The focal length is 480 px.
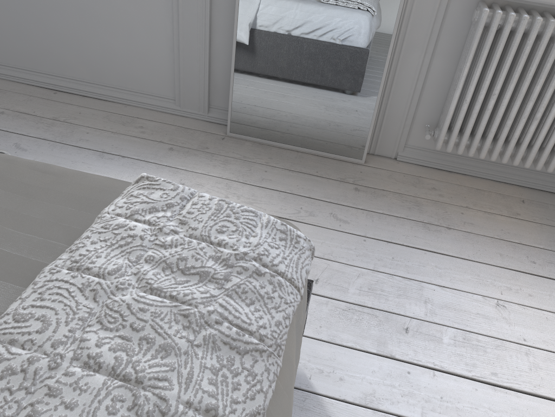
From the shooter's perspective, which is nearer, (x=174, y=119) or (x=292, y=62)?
(x=292, y=62)

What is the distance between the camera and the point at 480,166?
7.36ft

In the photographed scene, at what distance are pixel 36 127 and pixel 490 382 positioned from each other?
6.83 ft

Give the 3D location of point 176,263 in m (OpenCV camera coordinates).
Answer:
(-0.16, 0.09, 0.77)

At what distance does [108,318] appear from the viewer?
2.16 feet

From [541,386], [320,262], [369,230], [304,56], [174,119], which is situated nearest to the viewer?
[541,386]

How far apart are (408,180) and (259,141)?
0.71 meters

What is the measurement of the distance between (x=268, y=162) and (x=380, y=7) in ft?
2.56

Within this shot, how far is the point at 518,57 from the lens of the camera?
1862 millimetres

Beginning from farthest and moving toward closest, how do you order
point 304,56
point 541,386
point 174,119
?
point 174,119 → point 304,56 → point 541,386

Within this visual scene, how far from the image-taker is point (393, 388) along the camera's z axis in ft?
4.29

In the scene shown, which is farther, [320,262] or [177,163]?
[177,163]

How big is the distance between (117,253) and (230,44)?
1637 millimetres

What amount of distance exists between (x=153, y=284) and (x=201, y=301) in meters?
0.08

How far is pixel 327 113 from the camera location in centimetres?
215

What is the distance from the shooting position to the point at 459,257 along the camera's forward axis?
5.82 ft

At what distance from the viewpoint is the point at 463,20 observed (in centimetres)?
192

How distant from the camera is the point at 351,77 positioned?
205 cm

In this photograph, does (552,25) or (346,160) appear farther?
(346,160)

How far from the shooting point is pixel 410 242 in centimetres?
181

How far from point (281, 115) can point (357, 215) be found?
62cm

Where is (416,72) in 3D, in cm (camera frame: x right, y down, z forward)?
(59, -57, 205)

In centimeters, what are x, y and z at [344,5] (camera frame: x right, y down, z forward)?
(27, -80, 191)
